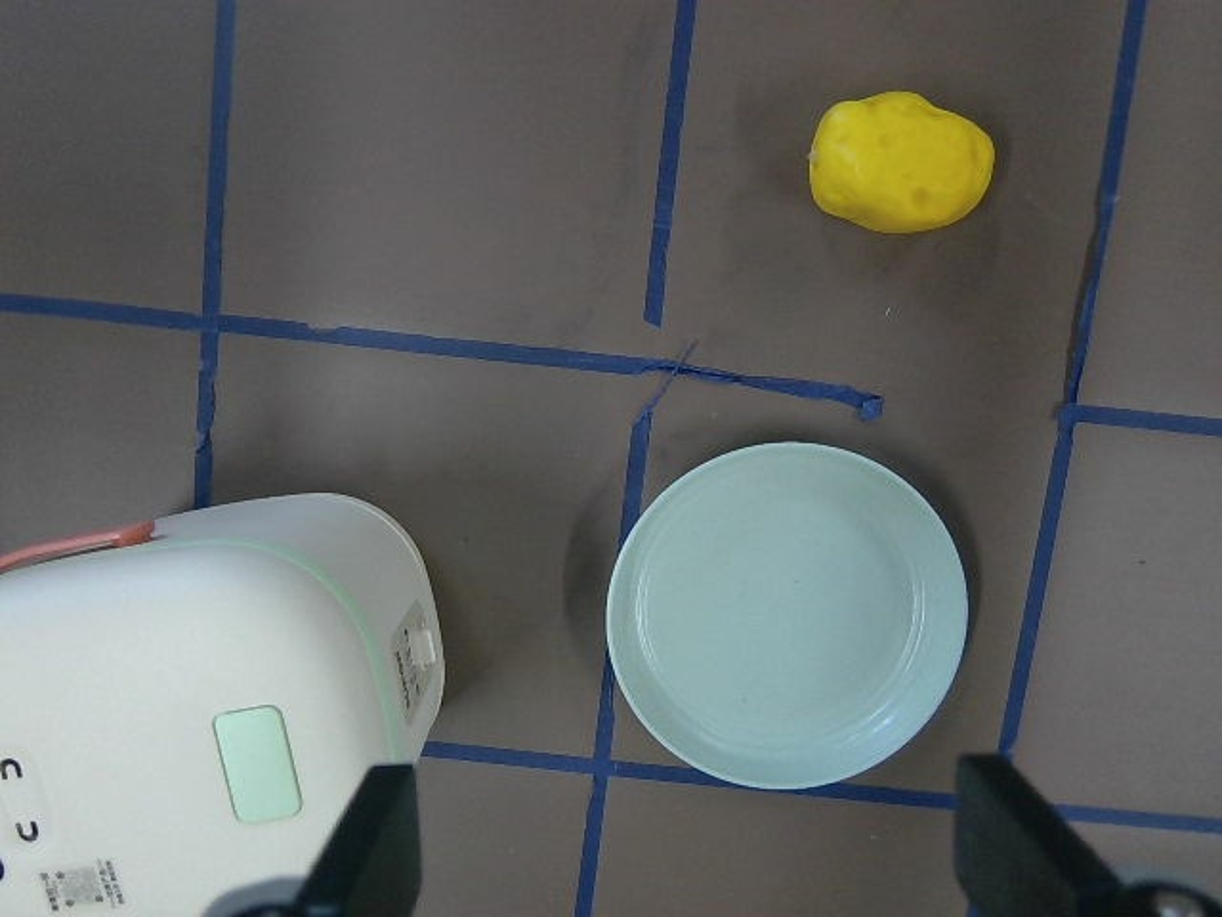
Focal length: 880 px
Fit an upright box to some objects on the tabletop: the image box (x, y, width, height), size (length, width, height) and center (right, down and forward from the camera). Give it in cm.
- yellow lumpy object: [810, 92, 185, 141], [8.6, 6.3, 5.4], [14.2, -14.7, 44.7] cm
- light green plate: [607, 443, 361, 346], [19.3, 19.3, 2.1], [9.8, 8.9, 50.2] cm

